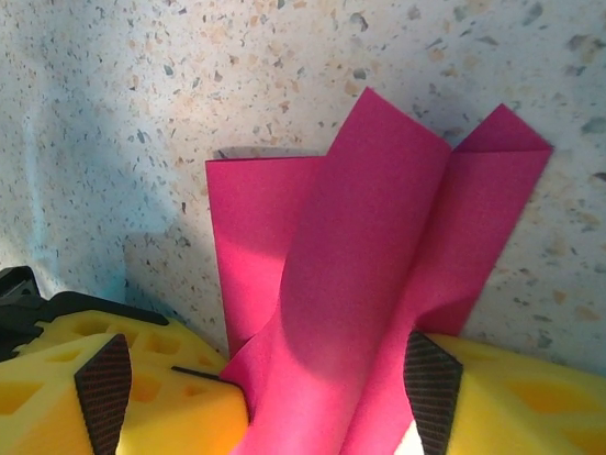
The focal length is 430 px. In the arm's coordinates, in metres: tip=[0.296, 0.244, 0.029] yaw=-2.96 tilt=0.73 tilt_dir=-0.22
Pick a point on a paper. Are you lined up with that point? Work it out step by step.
Paper: at (361, 243)
Spot straight below the gripper: (280, 346)
Error right in the picture ≈ 0.018 m
Error up in the picture ≈ 0.028 m
Picture right, in the arm's axes = (cos(yaw), sin(yaw)) = (cos(-2.96), sin(-2.96)) = (-0.984, -0.181)
Picture up, in the arm's axes = (-sin(yaw), cos(yaw)) = (0.181, -0.984)
Move = error right × picture right + error up × picture up = 0.018 × (-0.984, -0.181) + 0.028 × (0.181, -0.984) = (-0.013, -0.031) m
New position = tip + move = (0.296, 0.244) + (-0.013, -0.031) = (0.283, 0.213) m
Distance to move = √((-0.013)² + (-0.031)²) = 0.034 m
Lined up (within 0.02 m)? 0.034 ≥ 0.02, so no
